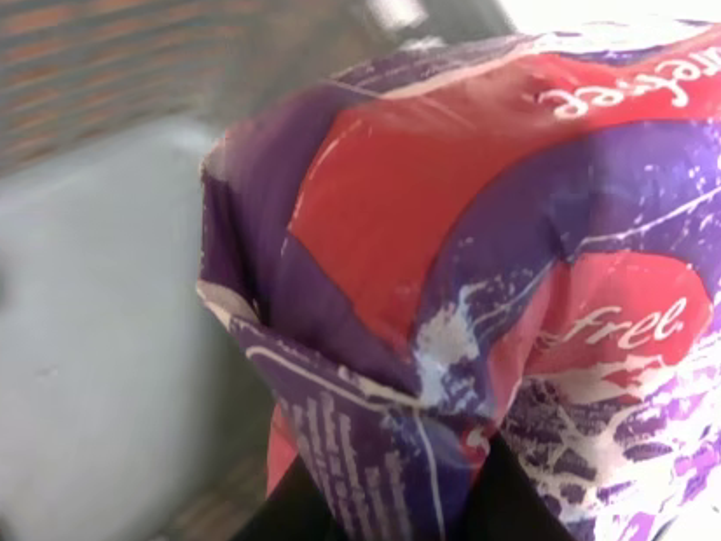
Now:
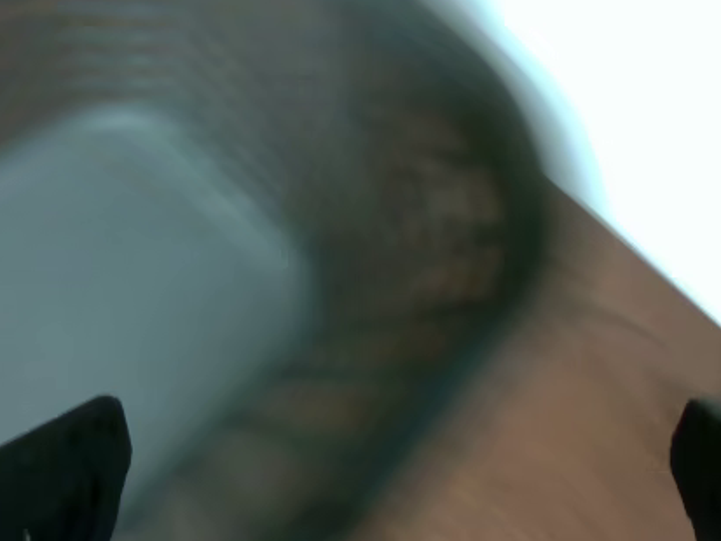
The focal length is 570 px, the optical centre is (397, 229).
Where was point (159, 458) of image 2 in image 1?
[169, 481]
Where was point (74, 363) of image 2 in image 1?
[96, 376]
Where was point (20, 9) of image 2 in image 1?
[156, 39]
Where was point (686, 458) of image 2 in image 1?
on the gripper
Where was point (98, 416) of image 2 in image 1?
on the gripper
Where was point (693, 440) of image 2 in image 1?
on the gripper
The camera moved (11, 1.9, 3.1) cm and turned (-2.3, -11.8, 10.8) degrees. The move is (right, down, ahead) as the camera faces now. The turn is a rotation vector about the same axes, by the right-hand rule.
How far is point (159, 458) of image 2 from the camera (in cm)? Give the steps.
In image 1: (169, 481)
Lens distortion: small
Corrected for the turn = (169, 481) rotated by (2.3, 11.8, -10.8) degrees = (343, 468)
Parallax in x = 343 − 159 = 184 px
Pixels from centre = 343 − 397 = -54 px
Depth = (focal length × move right − pixels from centre × move ahead) / parallax = (570 × 11 − (-54) × 3.1) / 184 = (6270 − (-167.4)) / 184 = 6437.4 / 184 = 35.0 cm
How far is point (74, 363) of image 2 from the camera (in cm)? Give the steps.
In image 1: (96, 376)
Lens distortion: small
Corrected for the turn = (96, 376) rotated by (2.3, 11.8, -10.8) degrees = (262, 380)
Parallax in x = 262 − 74 = 188 px
Pixels from centre = 262 − 397 = -135 px
Depth = (focal length × move right − pixels from centre × move ahead) / parallax = (570 × 11 − (-135) × 3.1) / 188 = (6270 − (-418.5)) / 188 = 6688.5 / 188 = 35.6 cm
